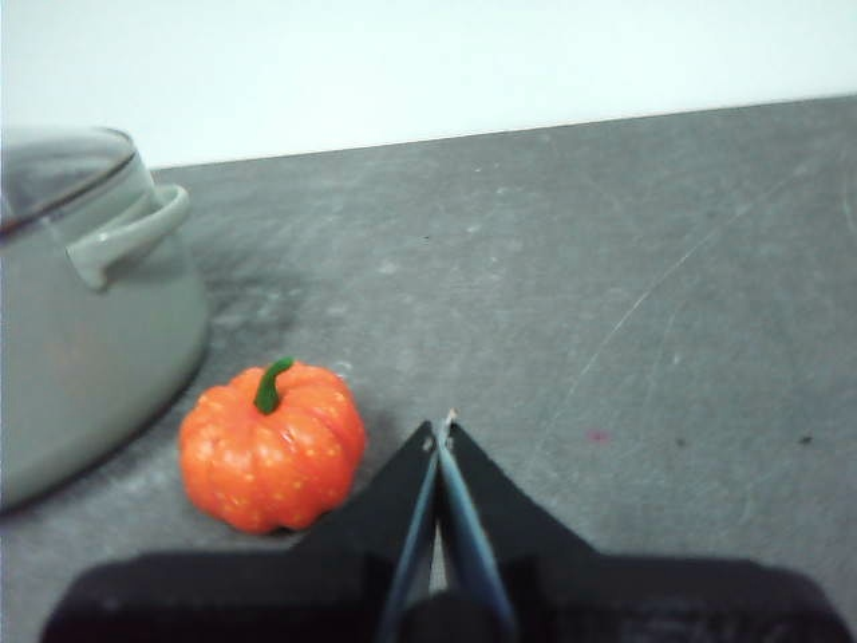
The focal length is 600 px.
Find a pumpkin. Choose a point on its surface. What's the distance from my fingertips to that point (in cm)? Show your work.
Where the fingertips would meet: pixel (438, 435), depth ≈ 13.4 cm
Pumpkin: pixel (272, 449), depth ≈ 25.3 cm
Ahead = object depth - fingertip depth = 25.3 - 13.4 = 11.9 cm
Right of the fingertips ≈ -7.0 cm
Down from the fingertips ≈ 2.9 cm
Straight-line distance = √(ahead² + right² + down²) = √(11.9² + (-7.0)² + 2.9²) = 14.1 cm
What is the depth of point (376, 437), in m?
0.318
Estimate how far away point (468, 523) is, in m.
0.090
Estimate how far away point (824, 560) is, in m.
0.222
